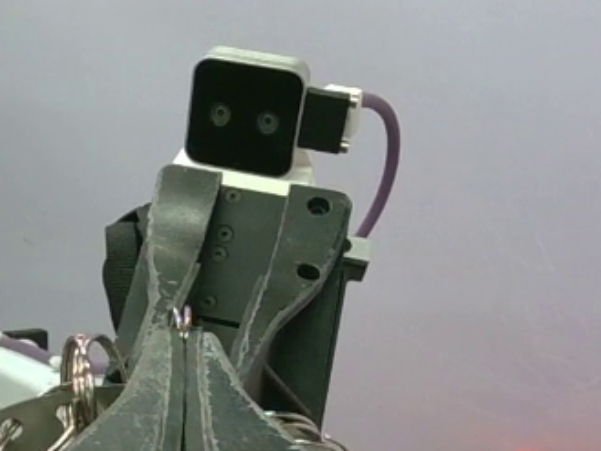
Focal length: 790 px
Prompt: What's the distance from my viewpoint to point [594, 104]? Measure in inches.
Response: 32.0 in

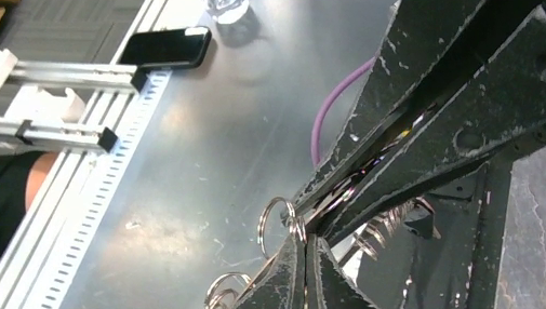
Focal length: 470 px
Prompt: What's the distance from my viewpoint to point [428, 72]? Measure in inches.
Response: 4.9 in

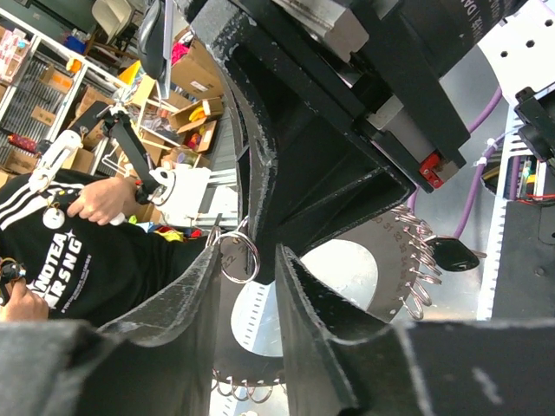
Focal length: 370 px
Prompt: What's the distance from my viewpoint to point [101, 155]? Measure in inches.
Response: 122.1 in

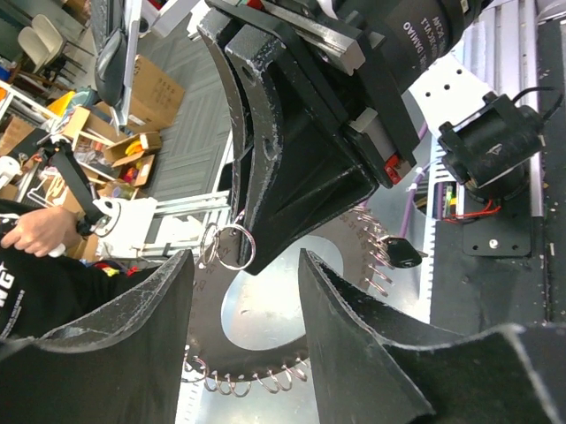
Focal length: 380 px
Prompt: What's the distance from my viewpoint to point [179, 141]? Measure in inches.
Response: 107.4 in

